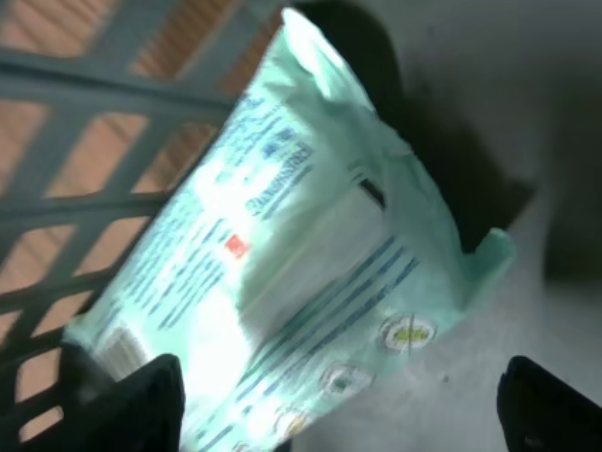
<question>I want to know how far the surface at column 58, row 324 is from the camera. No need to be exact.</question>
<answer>About 15 cm.</answer>
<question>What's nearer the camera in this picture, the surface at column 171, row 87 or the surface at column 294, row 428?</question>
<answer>The surface at column 171, row 87.</answer>
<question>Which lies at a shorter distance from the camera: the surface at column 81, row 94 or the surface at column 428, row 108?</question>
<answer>The surface at column 81, row 94.</answer>
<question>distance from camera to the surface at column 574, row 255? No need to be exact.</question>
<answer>About 11 cm.</answer>
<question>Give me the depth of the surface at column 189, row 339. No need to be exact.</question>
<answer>About 12 cm.</answer>
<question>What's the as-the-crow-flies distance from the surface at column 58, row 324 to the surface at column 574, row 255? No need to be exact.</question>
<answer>About 15 cm.</answer>
